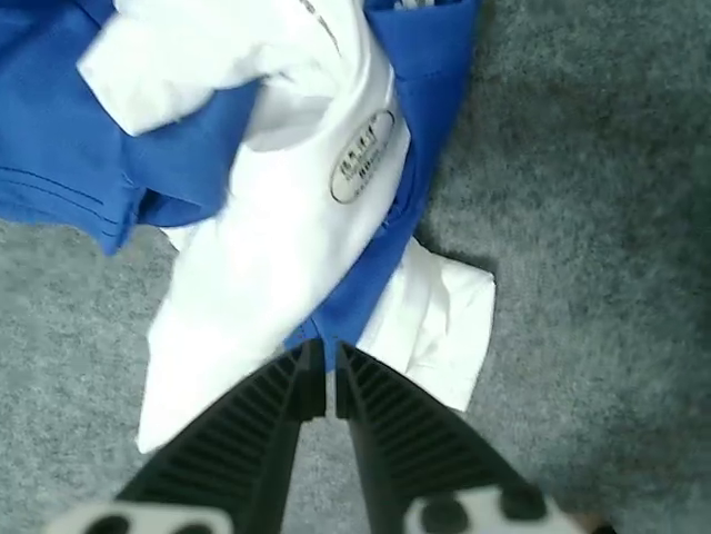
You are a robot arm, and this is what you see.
Comparing the white shirt at (x=278, y=223) with point (x=53, y=88), the object at greater depth is point (x=53, y=88).
Comparing point (x=478, y=175) with point (x=404, y=29), the object at greater depth is point (x=478, y=175).
Comparing point (x=601, y=300) with point (x=266, y=83), the object at greater depth is point (x=601, y=300).
Looking through the camera, point (x=629, y=482) is about 24.5 cm away.
